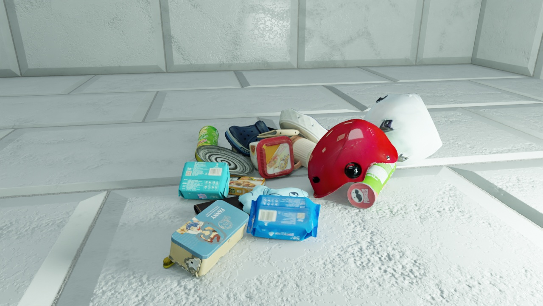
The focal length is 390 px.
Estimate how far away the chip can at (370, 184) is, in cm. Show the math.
Edges: (383, 163), (355, 207)
Physical size parallel to the image plane ≈ 14.0 cm
Size in the image = √((383 − 355)² + (207 − 163)²) = 52 px
Depth = focal length × physical size / size in the image = 390 × 14.0 / 52 = 105.0 cm
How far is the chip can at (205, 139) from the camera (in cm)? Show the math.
Edges: (208, 125), (203, 161)
Physical size parallel to the image plane ≈ 12.1 cm
Size in the image = √((208 − 203)² + (161 − 125)²) = 36 px
Depth = focal length × physical size / size in the image = 390 × 12.1 / 36 = 131.1 cm
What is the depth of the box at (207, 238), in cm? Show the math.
Edges: (178, 265), (235, 207)
Physical size parallel to the image plane ≈ 16.5 cm
Size in the image = √((235 − 178)² + (265 − 207)²) = 81 px
Depth = focal length × physical size / size in the image = 390 × 16.5 / 81 = 79.4 cm
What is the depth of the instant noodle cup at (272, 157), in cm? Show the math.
Edges: (250, 157), (293, 157)
Physical size parallel to the image plane ≈ 13.0 cm
Size in the image = 293 − 250 = 43 px
Depth = focal length × physical size / size in the image = 390 × 13.0 / 43 = 117.9 cm
